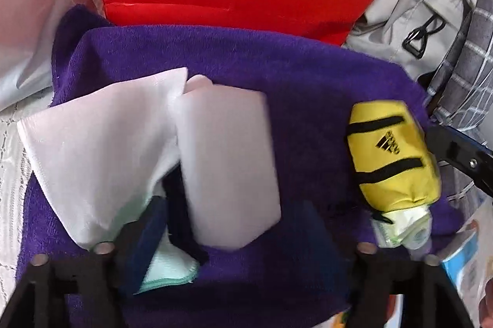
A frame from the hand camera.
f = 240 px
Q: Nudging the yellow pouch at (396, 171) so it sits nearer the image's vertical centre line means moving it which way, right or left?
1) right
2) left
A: 2)
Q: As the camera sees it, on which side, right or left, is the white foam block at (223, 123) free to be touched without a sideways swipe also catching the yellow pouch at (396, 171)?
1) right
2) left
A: 2)
